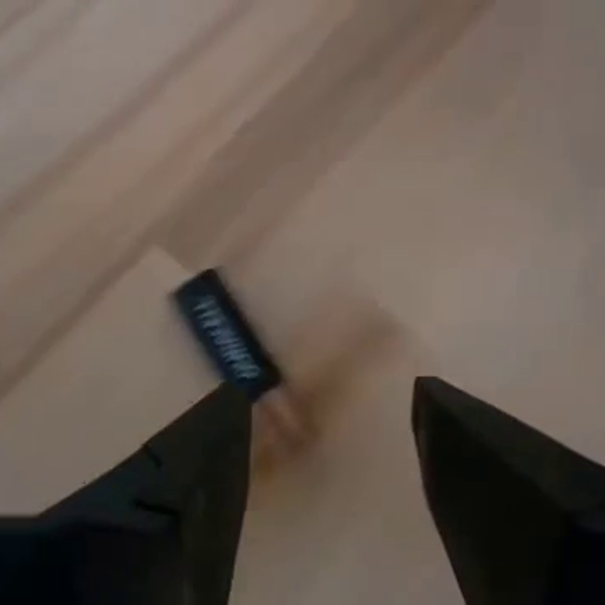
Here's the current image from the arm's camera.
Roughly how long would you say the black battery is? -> around 3.2cm
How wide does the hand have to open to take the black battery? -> around 1.2cm
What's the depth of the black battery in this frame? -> around 12.7cm
